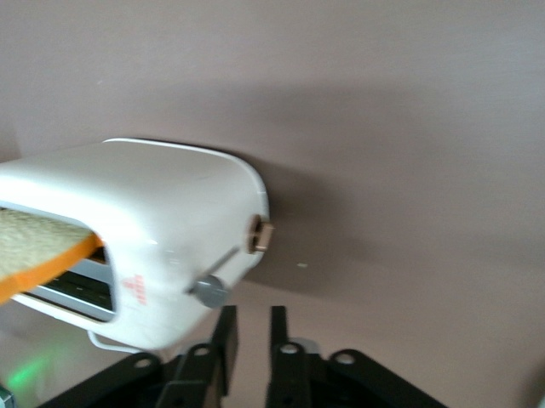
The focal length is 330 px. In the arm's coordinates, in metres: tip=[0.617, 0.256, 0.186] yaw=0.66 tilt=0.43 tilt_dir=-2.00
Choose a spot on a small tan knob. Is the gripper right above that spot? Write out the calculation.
Small tan knob: at (260, 235)
Where the gripper would land: (340, 199)
Gap right in the image ≈ -0.067 m
Gap up in the image ≈ -0.029 m
Image right, in the arm's axes = (cos(yaw), sin(yaw)) = (cos(0.66), sin(0.66)) = (0.790, 0.613)
Image up, in the arm's axes = (-sin(yaw), cos(yaw)) = (-0.613, 0.790)
Move = gap right × image right + gap up × image up = -0.067 × (0.790, 0.613) + (-0.029) × (-0.613, 0.790) = (-0.035, -0.064) m
Target = tip + move = (0.617, 0.256) + (-0.035, -0.064) = (0.582, 0.192) m
Distance to move = √((-0.035)² + (-0.064)²) = 0.073 m
Lined up (within 0.02 m)? 0.073 ≥ 0.02, so no
